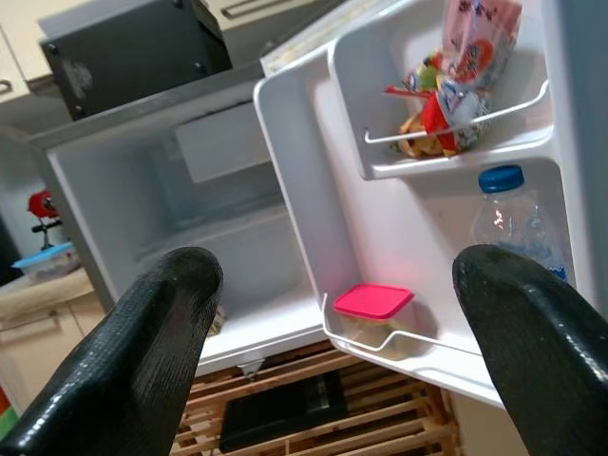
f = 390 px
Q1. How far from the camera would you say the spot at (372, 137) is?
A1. about 35.1 cm

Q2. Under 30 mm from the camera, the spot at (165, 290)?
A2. no

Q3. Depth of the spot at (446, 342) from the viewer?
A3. about 41.0 cm

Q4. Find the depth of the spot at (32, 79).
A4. about 97.6 cm

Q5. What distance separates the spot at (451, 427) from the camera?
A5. about 62.3 cm

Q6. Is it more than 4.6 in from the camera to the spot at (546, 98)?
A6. yes

